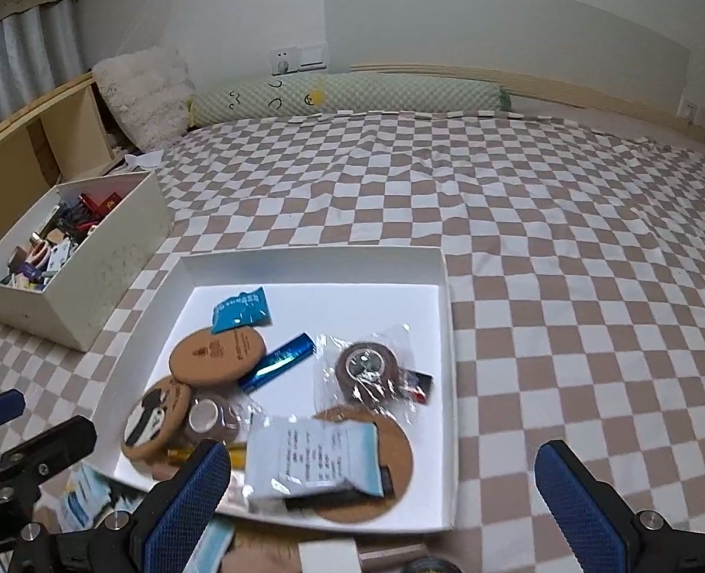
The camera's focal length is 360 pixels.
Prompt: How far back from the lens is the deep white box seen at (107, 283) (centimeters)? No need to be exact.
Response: It's roughly 42 centimeters from the lens.

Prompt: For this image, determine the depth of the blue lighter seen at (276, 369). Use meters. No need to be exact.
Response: Its depth is about 0.32 meters.

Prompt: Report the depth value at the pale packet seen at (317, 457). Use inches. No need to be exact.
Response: About 9 inches from the camera.

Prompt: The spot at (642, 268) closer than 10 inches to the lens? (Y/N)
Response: N

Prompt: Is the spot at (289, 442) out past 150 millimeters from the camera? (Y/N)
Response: Y

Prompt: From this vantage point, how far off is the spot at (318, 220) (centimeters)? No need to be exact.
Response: Depth: 50 centimeters.

